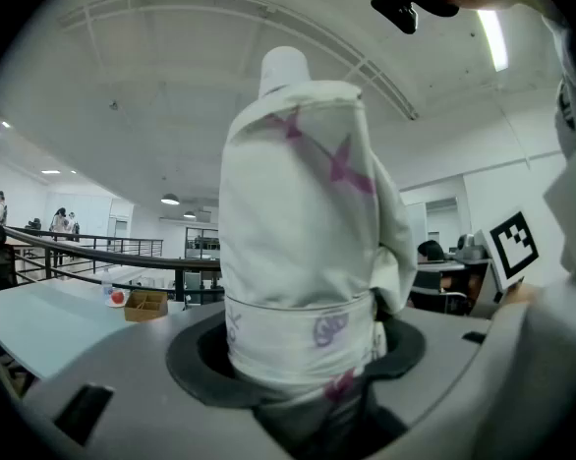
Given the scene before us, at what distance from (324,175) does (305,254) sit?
3.2 cm

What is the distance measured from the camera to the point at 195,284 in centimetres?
747.1

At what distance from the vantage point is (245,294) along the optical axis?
0.209 ft

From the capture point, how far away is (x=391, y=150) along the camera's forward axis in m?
2.502

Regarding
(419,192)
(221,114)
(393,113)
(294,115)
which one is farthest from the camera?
(419,192)

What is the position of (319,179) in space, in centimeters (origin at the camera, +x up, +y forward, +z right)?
(2.0, 5.6, 1.3)

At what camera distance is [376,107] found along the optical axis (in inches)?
76.17

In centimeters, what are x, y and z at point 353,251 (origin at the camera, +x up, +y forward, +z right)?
(-0.9, 6.0, 2.8)

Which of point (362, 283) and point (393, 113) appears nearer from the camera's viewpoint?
point (362, 283)

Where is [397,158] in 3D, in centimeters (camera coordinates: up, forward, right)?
(148.8, 244.3, 227.3)

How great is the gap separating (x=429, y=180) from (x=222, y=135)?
452.8 cm

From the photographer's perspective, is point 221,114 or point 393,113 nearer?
point 393,113

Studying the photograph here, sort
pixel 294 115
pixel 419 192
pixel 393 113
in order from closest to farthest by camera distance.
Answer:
pixel 294 115 < pixel 393 113 < pixel 419 192

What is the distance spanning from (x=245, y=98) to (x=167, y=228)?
601.8 cm

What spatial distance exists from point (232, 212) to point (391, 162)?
3649 mm

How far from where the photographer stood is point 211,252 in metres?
6.356

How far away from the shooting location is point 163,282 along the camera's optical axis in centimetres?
606.1

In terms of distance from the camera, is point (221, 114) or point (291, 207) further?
point (221, 114)

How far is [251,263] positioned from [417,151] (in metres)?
3.574

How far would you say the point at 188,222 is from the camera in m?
5.704

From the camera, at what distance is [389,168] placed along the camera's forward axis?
2639mm

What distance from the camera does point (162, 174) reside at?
3881 mm

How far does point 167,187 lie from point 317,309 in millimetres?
6603
